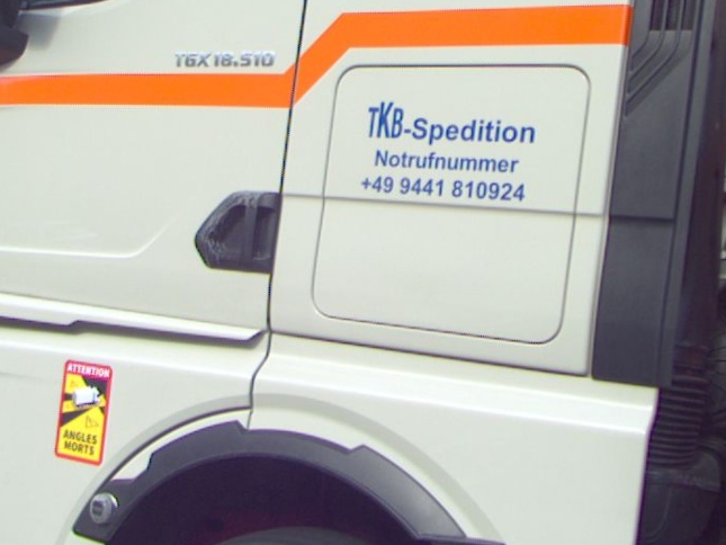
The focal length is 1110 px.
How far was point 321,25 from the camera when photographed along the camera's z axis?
2.64 meters

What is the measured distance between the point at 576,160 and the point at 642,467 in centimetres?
62

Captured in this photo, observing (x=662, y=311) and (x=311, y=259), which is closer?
(x=662, y=311)

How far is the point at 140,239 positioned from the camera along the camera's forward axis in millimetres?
2841

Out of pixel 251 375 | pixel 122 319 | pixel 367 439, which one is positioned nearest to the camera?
pixel 367 439

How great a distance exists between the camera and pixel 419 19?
2533 mm

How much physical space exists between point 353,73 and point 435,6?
0.24m

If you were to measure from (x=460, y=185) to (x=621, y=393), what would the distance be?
551 mm

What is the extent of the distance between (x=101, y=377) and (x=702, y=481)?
4.87ft

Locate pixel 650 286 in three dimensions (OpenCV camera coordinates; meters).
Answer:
(0.57, 0.03, 2.26)

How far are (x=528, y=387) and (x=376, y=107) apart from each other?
708 mm

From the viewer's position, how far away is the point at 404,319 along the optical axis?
98.3 inches

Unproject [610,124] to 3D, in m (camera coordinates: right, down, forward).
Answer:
(0.50, -0.29, 2.33)

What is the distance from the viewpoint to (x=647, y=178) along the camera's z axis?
7.49ft

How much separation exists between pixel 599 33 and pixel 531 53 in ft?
0.49

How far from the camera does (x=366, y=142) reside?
2559 millimetres

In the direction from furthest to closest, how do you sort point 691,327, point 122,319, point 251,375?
point 122,319 > point 251,375 > point 691,327

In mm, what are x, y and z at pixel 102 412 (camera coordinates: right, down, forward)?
(-669, 347, 2806)

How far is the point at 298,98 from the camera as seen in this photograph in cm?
266

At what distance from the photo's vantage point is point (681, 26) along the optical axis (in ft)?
7.46

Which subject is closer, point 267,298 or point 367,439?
point 367,439

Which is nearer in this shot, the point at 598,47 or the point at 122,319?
the point at 598,47

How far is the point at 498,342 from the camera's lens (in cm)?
239
